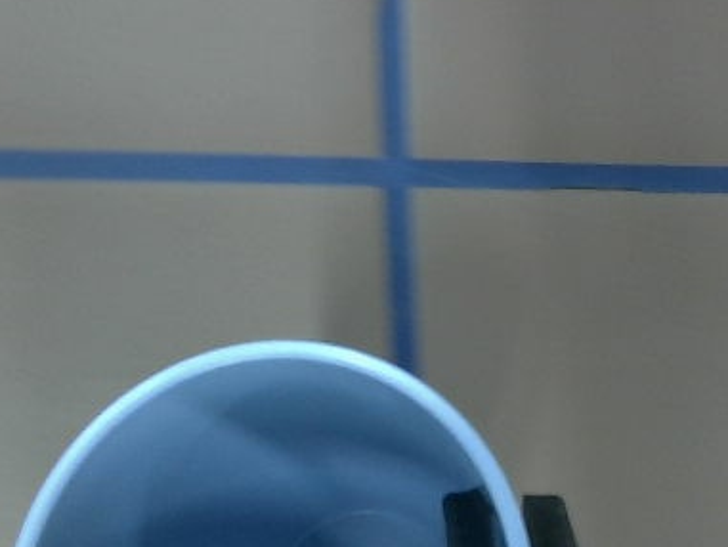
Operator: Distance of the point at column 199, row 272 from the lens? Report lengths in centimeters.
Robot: It's 30.1 centimeters away.
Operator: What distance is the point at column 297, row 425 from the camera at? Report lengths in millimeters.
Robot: The camera is 181 millimeters from the point at column 297, row 425.
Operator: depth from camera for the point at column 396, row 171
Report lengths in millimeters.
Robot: The point at column 396, row 171 sits about 306 millimeters away.
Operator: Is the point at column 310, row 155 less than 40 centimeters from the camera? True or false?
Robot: true
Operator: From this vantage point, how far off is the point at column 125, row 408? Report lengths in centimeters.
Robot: Maybe 15.4 centimeters.
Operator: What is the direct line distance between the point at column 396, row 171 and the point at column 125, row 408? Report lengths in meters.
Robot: roughly 0.171 meters
